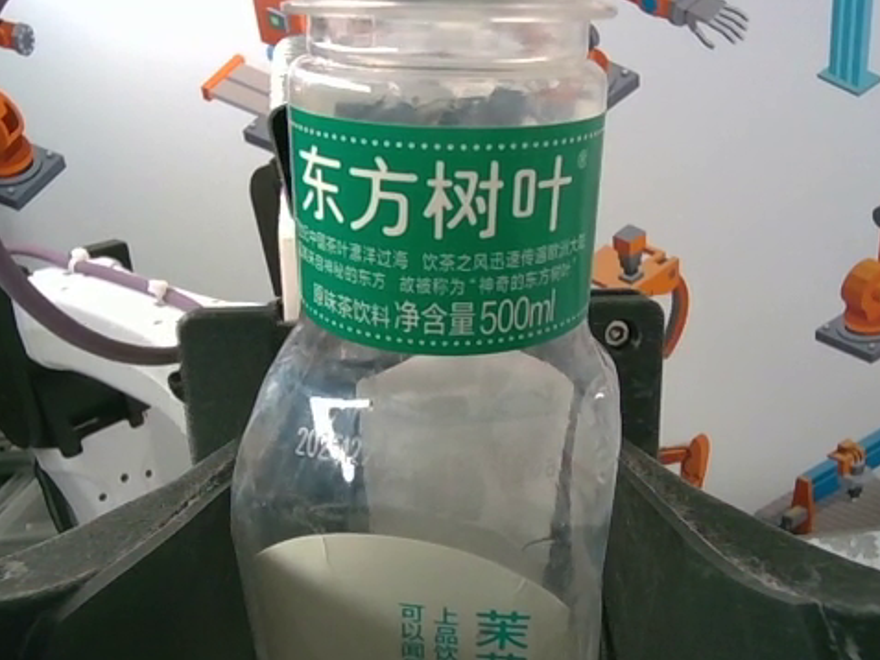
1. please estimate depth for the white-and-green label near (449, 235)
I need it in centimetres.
8.8 centimetres
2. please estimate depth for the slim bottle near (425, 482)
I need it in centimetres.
9.2 centimetres
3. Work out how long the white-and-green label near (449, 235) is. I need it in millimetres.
40 millimetres
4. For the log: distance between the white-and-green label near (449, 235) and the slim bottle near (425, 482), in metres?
0.031 metres
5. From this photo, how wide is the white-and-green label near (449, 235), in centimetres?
2.7 centimetres
